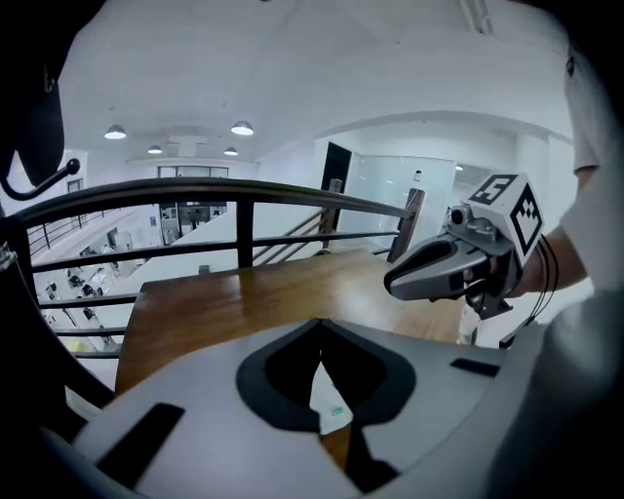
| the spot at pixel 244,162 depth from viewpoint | 17.4ft |
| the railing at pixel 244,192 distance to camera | 1.5ft |
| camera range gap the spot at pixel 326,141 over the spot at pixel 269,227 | 2.9ft |
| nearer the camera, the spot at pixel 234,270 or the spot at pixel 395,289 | The spot at pixel 395,289 |
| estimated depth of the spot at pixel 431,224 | 8.9ft |
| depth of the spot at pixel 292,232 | 7.7ft |
